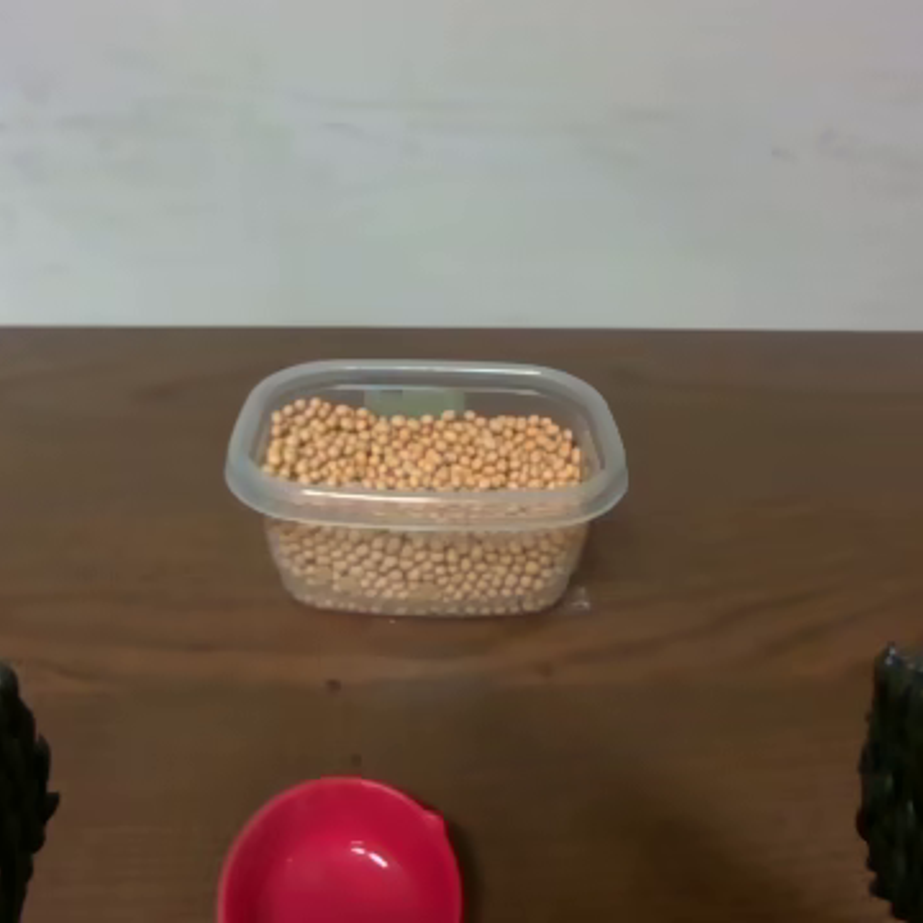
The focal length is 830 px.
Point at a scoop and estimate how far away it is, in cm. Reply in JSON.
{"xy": [337, 857], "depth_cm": 23.8}
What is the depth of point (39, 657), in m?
0.329
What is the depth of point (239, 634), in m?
0.342
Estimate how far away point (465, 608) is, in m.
0.344
